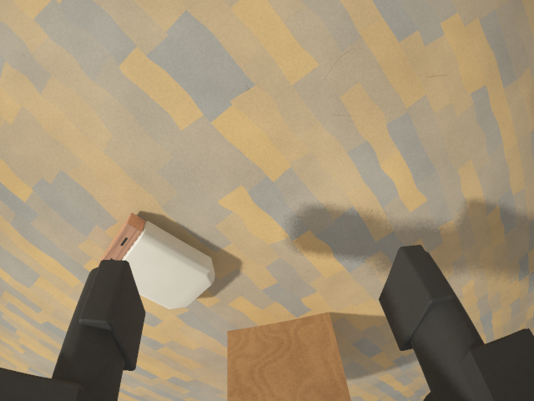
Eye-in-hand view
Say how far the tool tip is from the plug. 57 millimeters
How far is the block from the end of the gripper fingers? 85 millimeters
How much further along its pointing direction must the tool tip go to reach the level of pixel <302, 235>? 45 millimeters
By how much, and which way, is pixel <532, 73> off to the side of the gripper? Right 127 millimeters
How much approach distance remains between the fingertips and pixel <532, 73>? 43 millimeters
